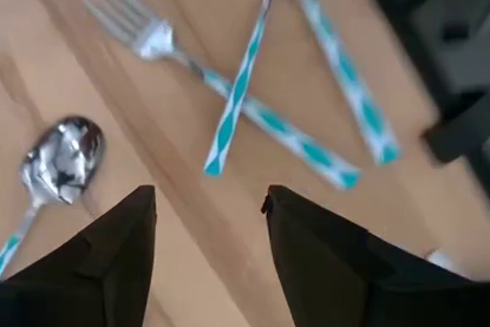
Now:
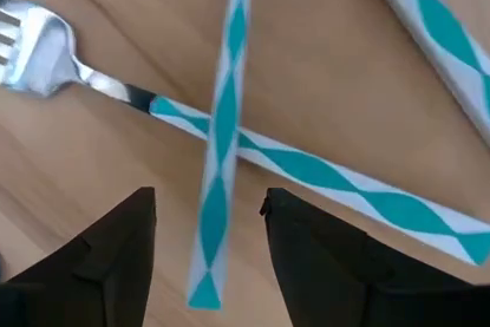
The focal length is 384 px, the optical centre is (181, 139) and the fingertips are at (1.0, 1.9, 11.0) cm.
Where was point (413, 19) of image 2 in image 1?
[333, 59]
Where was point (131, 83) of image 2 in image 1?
[196, 63]
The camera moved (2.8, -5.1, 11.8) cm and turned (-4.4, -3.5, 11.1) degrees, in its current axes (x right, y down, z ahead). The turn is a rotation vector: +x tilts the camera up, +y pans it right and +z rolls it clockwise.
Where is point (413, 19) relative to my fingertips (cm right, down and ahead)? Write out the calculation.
Same point in image 1: (333, 59)
Lens distortion: small
With the camera's turn undone = (333, 59) rotated by (4.4, 3.5, -11.1) degrees = (342, -6)
Parallax in x = 342 - 413 = -71 px
Pixels from centre = 342 - 181 = 161 px
Depth = (focal length × move right - pixels from centre × move ahead) / parallax = (384 × 2.8 - 161 × 11.8) / (-71) = (1075.2 - 1899.8) / (-71) = -824.6 / (-71) = 11.6 cm
Right of the camera ≈ 7.2 cm
Down from the camera ≈ -3.7 cm
Offset = (right, down, depth) - fingertips = (7.2, -3.7, 11.6) - (1.0, 1.9, 11.0) = (6.2, -5.6, 0.6) cm
Between the fingers? no
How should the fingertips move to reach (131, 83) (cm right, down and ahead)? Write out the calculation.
Same point in image 1: (196, 63)
Lens distortion: small
With the camera's turn undone = (196, 63) rotated by (4.4, 3.5, -11.1) degrees = (202, 28)
Parallax in x = 202 - 131 = 71 px
Pixels from centre = 202 - 181 = 21 px
Depth = (focal length × move right - pixels from centre × move ahead) / parallax = (384 × 2.8 - 21 × 11.8) / 71 = (1075.2 - 247.8) / 71 = 827.4 / 71 = 11.7 cm
Right of the camera = (x - centre x) × depth / focal length = (131 - 181) × 11.7 / 384 = -1.5 cm
Down from the camera = (y - centre y) × depth / focal length = (83 - 139) × 11.7 / 384 = -1.7 cm
Offset = (right, down, depth) - fingertips = (-1.5, -1.7, 11.7) - (1.0, 1.9, 11.0) = (-2.5, -3.6, 0.7) cm
Between the fingers? no
